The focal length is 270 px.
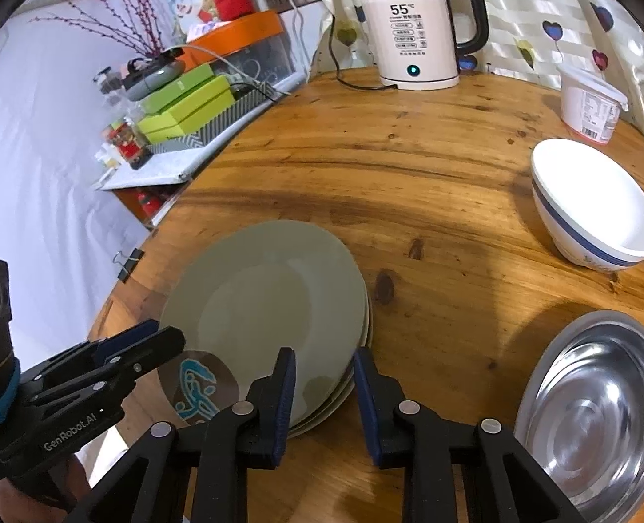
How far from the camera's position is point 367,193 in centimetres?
23.7

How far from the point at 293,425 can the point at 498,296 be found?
145 millimetres

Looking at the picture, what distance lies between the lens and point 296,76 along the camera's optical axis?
2.013 feet

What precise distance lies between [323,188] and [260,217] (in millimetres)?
67

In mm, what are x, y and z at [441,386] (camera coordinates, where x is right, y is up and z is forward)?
(67, -69, 130)

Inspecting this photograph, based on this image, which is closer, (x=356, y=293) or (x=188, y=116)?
(x=356, y=293)

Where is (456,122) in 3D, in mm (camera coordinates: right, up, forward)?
(164, 176, 277)

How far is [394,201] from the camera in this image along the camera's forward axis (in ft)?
0.73

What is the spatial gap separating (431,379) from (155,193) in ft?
3.56

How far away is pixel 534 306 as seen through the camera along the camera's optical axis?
0.14 meters

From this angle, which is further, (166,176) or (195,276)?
(166,176)

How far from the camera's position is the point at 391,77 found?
37.3 cm

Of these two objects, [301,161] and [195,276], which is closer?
[195,276]

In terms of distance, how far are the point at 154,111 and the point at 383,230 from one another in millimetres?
531

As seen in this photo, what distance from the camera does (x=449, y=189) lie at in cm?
21.3

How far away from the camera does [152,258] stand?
0.955ft

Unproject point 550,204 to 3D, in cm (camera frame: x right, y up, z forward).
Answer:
(13.2, 3.7, 11.5)

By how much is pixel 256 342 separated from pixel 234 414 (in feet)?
0.29

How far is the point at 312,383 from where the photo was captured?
0.13 m

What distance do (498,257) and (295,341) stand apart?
149 mm

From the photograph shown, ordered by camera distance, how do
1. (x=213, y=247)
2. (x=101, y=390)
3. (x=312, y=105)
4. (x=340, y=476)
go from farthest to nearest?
1. (x=312, y=105)
2. (x=213, y=247)
3. (x=340, y=476)
4. (x=101, y=390)

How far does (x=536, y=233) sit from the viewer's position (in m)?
0.16

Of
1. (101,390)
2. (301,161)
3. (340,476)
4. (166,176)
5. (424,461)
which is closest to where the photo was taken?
(424,461)
